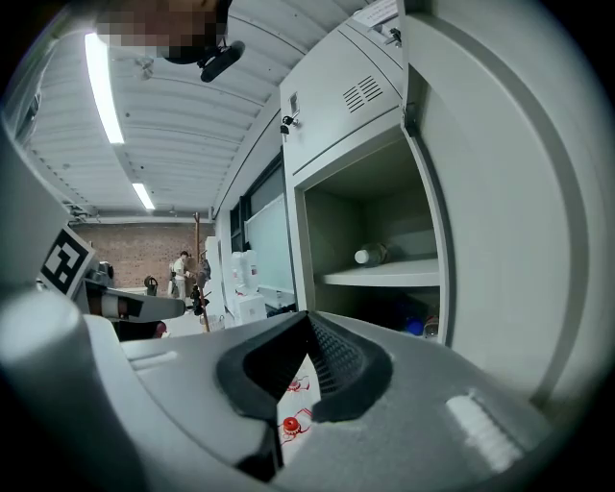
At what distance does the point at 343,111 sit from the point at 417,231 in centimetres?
44.5

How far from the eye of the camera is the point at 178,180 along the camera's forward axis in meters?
2.097

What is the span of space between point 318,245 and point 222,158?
245.1 centimetres

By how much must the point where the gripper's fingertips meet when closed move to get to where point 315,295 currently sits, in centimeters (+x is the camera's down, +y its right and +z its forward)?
(6.6, 2.6, 21.0)

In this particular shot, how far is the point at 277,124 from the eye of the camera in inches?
49.90

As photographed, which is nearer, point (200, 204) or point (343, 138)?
point (343, 138)

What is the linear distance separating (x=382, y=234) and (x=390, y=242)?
43 mm

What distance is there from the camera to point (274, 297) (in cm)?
220.4

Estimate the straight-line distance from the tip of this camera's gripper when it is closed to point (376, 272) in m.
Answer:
0.212

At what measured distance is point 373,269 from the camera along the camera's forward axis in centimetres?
30.3

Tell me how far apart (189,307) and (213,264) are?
57.07 inches

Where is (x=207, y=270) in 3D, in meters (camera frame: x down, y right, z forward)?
(0.244, -0.872, 1.115)

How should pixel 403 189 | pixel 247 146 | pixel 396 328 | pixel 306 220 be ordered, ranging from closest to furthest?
pixel 306 220 < pixel 396 328 < pixel 403 189 < pixel 247 146

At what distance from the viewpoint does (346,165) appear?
0.774 ft

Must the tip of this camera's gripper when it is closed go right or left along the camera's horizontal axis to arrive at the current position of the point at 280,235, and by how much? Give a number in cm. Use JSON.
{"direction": "left", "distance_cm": 32.6}

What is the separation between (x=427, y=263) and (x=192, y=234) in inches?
188.24

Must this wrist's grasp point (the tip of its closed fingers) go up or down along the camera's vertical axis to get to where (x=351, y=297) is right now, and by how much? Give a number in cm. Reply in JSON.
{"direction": "down", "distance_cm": 10.9}

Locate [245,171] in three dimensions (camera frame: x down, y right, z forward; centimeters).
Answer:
(-110.6, -95.5, 203.3)

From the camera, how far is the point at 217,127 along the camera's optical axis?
1342mm

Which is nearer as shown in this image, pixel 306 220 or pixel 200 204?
pixel 306 220

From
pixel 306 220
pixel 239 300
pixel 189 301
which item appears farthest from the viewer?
pixel 189 301

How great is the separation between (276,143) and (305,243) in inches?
69.50

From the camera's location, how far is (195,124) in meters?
1.183

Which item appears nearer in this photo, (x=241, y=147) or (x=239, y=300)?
(x=239, y=300)

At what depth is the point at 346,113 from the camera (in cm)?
19.8

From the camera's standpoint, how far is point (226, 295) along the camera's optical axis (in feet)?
9.945

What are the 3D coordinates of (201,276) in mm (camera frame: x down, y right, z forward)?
(291, -913, 1081)
